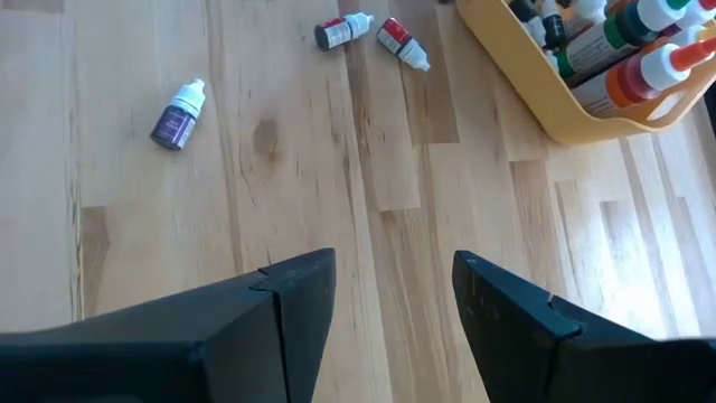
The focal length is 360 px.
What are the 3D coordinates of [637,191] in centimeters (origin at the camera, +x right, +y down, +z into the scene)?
(26.5, -1.0, 34.8)

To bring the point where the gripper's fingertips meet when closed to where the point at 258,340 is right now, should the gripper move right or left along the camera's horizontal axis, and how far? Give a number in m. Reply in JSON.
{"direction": "left", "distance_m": 0.026}

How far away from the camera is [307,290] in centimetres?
7.8

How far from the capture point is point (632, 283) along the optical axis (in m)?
0.328

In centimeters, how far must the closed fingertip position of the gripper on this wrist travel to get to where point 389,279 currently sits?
15.6

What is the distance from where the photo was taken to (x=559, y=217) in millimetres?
316

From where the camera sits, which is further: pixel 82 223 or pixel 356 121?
pixel 356 121

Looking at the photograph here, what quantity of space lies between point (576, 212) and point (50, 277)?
15.27 inches

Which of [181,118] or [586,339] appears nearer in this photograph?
[586,339]

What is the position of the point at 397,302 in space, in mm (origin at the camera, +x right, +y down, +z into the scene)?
(24, 72, 260)

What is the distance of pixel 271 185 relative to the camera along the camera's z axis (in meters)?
0.247

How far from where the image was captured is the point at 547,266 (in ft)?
0.995

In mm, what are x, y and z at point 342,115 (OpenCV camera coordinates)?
(-16, -65, 271)

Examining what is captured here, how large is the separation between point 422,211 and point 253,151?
0.428 feet

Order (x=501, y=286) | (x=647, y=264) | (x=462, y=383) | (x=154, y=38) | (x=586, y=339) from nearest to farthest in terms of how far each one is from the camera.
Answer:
(x=586, y=339) < (x=501, y=286) < (x=154, y=38) < (x=462, y=383) < (x=647, y=264)

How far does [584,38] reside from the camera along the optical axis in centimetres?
29.9

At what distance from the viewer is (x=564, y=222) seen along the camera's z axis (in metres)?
0.316

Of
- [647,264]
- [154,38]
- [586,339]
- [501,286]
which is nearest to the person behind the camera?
[586,339]

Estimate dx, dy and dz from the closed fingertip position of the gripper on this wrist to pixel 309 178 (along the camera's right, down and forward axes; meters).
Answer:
(-0.049, -0.035, 0.147)

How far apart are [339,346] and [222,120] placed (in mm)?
172

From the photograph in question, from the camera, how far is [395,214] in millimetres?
270

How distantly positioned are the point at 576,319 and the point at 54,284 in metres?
0.255

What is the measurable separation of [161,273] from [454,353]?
0.208 m

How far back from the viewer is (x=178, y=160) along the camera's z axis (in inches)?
9.14

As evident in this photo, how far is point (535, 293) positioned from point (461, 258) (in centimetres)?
2.6

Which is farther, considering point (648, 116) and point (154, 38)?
point (648, 116)

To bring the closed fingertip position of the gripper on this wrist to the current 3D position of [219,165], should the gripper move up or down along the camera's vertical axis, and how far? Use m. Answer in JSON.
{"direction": "up", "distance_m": 0.043}
